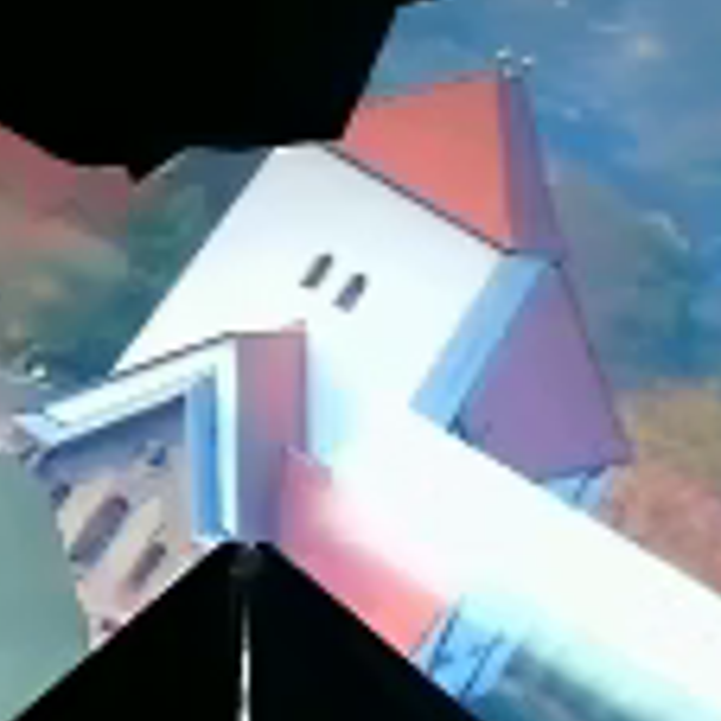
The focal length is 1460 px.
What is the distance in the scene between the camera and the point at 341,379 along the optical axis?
1.717 ft

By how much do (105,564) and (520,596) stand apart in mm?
140

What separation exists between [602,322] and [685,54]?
0.115 metres

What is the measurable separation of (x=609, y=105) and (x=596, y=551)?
0.175 metres

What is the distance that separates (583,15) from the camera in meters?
0.575

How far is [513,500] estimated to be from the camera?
0.512m

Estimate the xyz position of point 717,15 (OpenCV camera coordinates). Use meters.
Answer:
(0.135, -0.131, 0.578)

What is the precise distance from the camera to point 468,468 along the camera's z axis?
0.514 meters

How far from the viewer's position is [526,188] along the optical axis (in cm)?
56.1

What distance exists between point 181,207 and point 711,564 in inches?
9.03

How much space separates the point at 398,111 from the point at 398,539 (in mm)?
170

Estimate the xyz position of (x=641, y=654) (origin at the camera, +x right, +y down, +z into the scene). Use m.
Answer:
(0.093, 0.098, 0.492)

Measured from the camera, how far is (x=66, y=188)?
0.548 m

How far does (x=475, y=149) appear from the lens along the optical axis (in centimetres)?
56.4

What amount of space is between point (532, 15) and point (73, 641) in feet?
0.966

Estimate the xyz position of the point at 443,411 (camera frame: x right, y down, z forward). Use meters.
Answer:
(0.029, 0.018, 0.522)

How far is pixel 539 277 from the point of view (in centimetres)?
54.3

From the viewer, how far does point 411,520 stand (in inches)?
19.87
